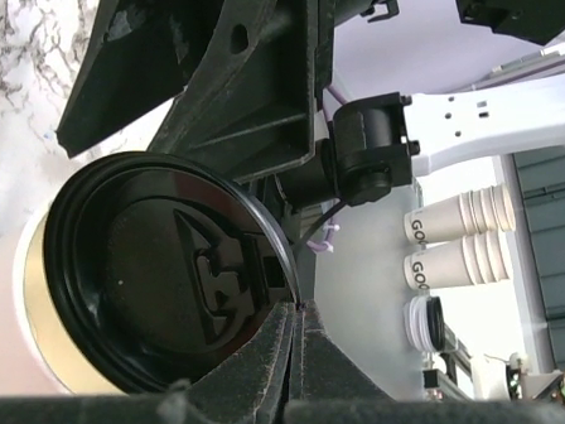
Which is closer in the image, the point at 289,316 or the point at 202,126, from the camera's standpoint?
the point at 289,316

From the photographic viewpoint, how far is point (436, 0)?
660 mm

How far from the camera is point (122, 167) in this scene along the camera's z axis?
0.508 feet

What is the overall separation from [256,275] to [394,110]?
0.322 metres

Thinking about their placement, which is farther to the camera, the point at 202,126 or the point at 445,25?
the point at 445,25

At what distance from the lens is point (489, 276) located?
77.2cm

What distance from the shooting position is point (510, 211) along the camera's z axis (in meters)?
0.818

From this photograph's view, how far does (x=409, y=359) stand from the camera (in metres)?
0.767

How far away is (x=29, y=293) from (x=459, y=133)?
360 mm

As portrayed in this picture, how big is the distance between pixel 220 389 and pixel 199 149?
4.92 inches

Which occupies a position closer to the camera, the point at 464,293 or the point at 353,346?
the point at 353,346

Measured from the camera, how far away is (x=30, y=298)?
0.555 feet

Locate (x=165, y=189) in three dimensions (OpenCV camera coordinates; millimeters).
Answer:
(-36, -7, 159)

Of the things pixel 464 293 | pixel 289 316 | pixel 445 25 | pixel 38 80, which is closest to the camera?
pixel 289 316

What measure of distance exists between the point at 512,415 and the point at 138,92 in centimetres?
22.5

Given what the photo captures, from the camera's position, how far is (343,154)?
0.450 meters

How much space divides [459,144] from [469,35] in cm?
35.3

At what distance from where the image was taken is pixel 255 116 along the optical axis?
0.199 m

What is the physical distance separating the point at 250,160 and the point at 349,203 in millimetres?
268

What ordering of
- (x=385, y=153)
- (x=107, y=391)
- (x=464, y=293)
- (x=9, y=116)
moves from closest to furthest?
(x=107, y=391)
(x=9, y=116)
(x=385, y=153)
(x=464, y=293)

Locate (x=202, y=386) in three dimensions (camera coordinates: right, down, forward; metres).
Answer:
(-0.014, 0.030, 0.083)

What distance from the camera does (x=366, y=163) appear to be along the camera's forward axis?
1.428ft

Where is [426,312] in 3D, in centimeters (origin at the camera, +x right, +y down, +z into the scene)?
(23.1, 16.0, 76.7)
